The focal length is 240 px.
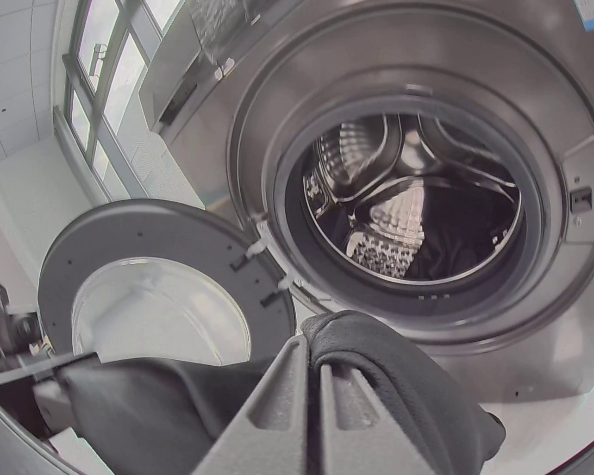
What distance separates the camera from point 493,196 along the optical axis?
408 mm

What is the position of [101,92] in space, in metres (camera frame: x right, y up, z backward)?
(-1.945, 1.342, -1.689)

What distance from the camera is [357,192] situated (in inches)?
23.28

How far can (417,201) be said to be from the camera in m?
0.503

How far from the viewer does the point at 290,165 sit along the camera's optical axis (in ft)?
0.873

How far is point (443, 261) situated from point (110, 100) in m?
2.781

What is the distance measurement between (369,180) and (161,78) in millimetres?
469

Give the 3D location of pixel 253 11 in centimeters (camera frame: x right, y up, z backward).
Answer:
(-4.4, 20.6, -16.2)

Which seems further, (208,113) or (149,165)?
(149,165)

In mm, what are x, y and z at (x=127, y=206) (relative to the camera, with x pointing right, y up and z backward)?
(-240, 38, -296)

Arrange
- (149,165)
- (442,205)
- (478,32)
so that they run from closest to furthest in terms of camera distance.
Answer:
(478,32) < (442,205) < (149,165)

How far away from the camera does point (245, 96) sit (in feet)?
0.771

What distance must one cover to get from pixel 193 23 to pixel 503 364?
0.628 m

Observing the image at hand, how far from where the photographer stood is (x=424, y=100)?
0.156 m

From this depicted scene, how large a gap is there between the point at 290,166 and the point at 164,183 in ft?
6.836

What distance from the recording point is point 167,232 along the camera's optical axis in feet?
1.029

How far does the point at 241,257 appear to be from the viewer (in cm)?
34.9

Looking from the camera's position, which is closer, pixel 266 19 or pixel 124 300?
pixel 266 19

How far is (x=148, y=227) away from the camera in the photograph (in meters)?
0.304

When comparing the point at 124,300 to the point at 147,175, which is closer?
the point at 124,300

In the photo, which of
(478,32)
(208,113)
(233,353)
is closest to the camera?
(478,32)

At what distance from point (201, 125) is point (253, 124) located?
9.1 centimetres

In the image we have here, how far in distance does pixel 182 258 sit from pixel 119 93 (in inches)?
88.70
